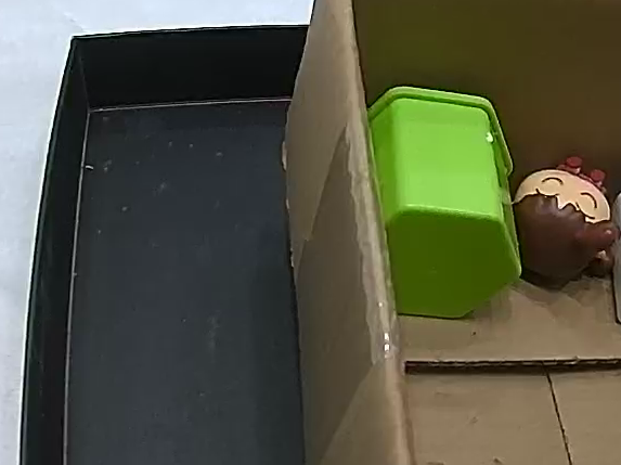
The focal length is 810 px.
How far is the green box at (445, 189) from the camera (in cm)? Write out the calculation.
Real size ≈ 7.0 cm
Endpoints: (432, 90), (462, 316)
Size in the image = √((462 − 432)² + (316 − 90)²) = 228 px
Distance = focal length × real size ÷ size in the image = 810 × 7.0 ÷ 228 = 24.9 cm
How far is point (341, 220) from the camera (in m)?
0.166
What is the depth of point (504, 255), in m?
0.230
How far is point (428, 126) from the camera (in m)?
0.234
